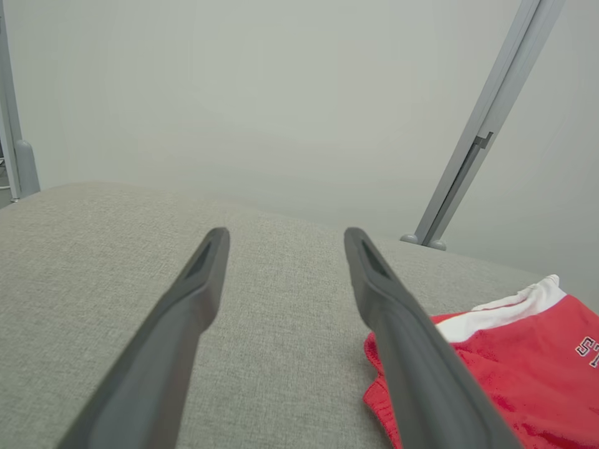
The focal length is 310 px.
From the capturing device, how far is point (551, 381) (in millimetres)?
231

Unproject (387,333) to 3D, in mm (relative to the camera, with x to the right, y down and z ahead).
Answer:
(20, 25, 72)

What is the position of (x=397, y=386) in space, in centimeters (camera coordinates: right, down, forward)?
(2.1, 3.5, 6.6)

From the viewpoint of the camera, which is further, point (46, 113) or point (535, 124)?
point (46, 113)

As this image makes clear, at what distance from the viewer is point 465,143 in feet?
2.060

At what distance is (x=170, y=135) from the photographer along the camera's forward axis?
2.239ft

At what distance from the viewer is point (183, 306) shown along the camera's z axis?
72 millimetres

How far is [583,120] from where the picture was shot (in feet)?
1.903

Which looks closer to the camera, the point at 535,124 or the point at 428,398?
the point at 428,398

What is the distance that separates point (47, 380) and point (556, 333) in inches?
15.58

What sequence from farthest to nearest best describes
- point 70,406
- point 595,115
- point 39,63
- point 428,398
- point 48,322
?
point 39,63
point 595,115
point 48,322
point 70,406
point 428,398

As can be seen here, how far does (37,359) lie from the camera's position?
0.185 metres

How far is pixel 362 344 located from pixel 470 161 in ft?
1.868

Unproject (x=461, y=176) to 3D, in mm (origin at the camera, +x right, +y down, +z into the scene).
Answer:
(357, -107, 672)

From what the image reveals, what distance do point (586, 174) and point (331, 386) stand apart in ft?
2.474

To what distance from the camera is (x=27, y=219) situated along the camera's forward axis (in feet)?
1.015

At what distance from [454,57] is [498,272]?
40.6 cm

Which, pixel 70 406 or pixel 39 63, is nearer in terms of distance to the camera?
pixel 70 406

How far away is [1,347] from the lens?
0.611 feet

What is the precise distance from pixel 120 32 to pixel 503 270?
31.28 inches

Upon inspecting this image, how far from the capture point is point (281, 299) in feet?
0.883

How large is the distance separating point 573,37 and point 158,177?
0.889 meters

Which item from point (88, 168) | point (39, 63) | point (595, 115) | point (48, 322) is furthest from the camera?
point (88, 168)
